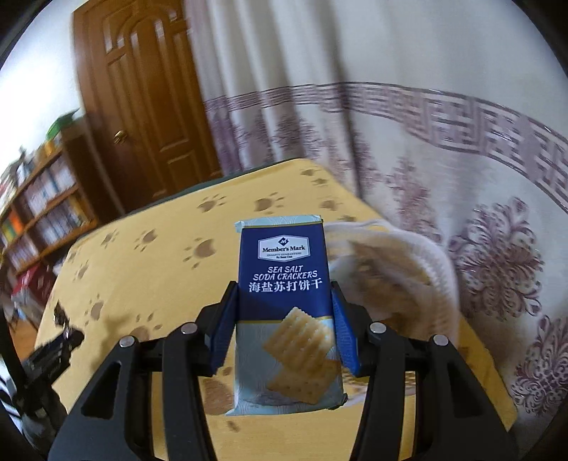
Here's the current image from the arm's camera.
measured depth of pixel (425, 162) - 16.6 cm.
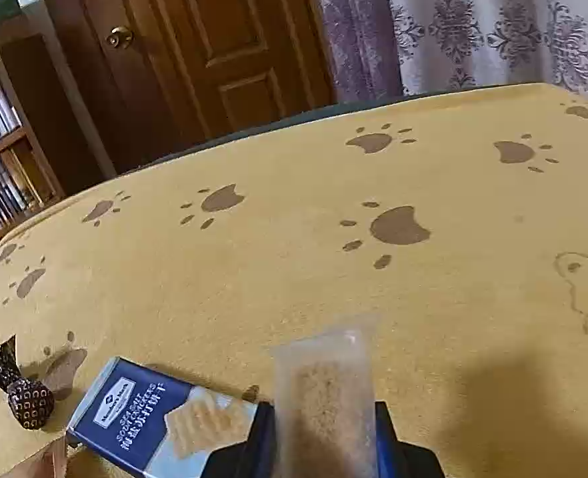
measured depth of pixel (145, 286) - 28.9 cm.
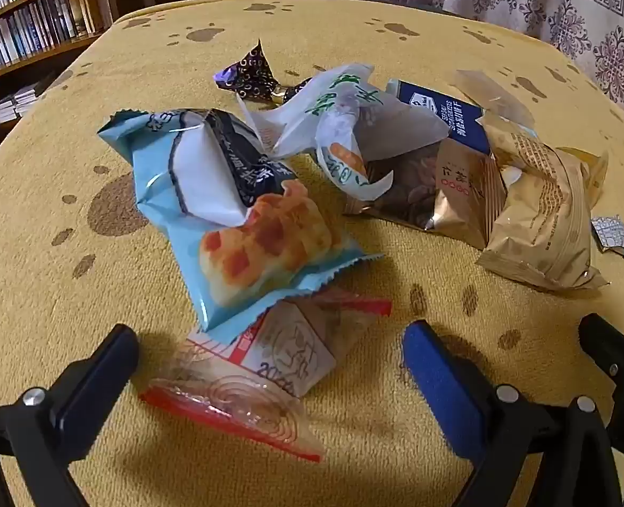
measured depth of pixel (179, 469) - 8.4 cm.
